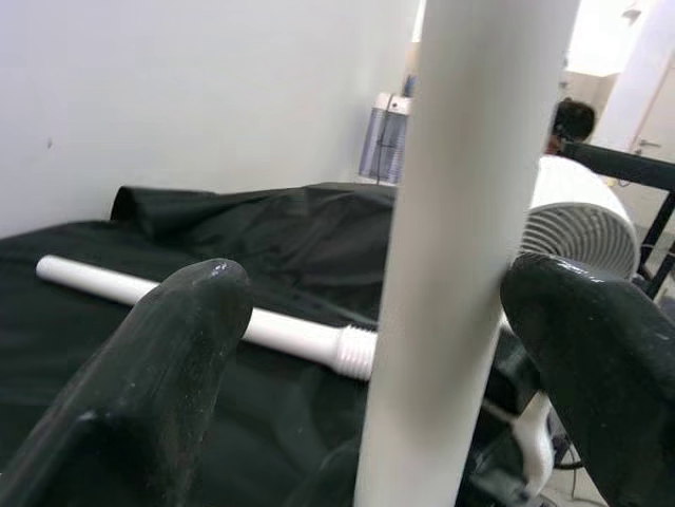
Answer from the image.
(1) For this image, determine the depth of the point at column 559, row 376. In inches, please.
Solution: 3.0
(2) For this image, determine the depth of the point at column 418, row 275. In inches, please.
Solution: 3.7
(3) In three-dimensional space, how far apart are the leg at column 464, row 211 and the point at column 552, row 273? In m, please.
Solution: 0.020
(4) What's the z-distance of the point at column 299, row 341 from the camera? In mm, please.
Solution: 410
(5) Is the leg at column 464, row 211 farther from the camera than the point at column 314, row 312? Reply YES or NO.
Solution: NO
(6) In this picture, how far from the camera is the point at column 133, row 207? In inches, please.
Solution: 22.2
